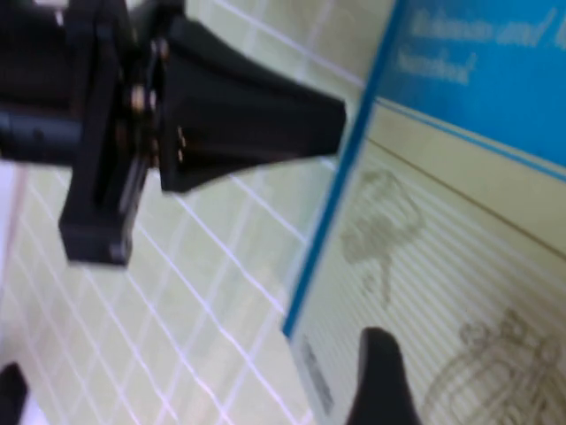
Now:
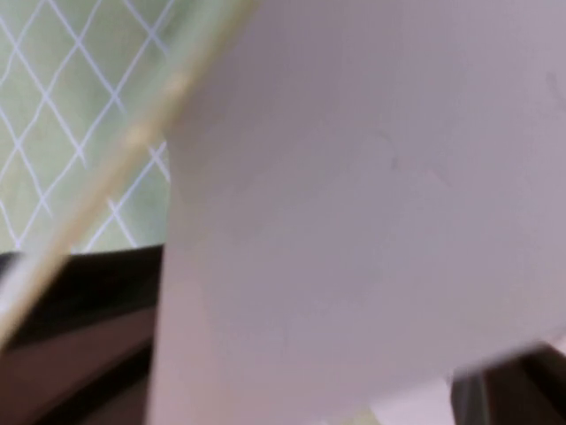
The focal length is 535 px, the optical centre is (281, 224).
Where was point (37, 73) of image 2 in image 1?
[158, 239]
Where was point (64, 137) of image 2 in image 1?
[190, 294]
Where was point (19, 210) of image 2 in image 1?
[158, 365]
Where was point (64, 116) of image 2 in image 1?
[187, 275]
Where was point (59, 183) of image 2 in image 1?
[192, 337]
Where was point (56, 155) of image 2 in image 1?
[185, 311]
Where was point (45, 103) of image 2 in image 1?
[169, 265]
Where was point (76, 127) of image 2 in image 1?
[200, 283]
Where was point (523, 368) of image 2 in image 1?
on the gripper
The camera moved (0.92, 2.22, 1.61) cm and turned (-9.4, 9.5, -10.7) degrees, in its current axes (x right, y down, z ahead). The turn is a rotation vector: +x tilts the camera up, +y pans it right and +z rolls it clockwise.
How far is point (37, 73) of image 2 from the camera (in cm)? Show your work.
In image 1: (158, 239)
Lens distortion: small
With the camera's turn undone = (158, 239) rotated by (9.4, -9.5, 10.7) degrees = (66, 116)
Disparity in y = 116 - 73 = 43 px
Pixels from centre = 116 - 224 = -108 px
Depth = (focal length · move down - pixels from centre · move ahead) / disparity = (535 · 2.22 - (-108) · 1.61) / 43 = (1187.7 - (-173.88)) / 43 = 1361.58 / 43 = 31.7 cm
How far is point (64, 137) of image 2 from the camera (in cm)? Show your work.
In image 1: (190, 294)
Lens distortion: small
With the camera's turn undone = (190, 294) rotated by (9.4, -9.5, 10.7) degrees = (93, 180)
Disparity in y = 180 - 137 = 43 px
Pixels from centre = 180 - 224 = -44 px
Depth = (focal length · move down - pixels from centre · move ahead) / disparity = (535 · 2.22 - (-44) · 1.61) / 43 = (1187.7 - (-70.84)) / 43 = 1258.54 / 43 = 29.3 cm
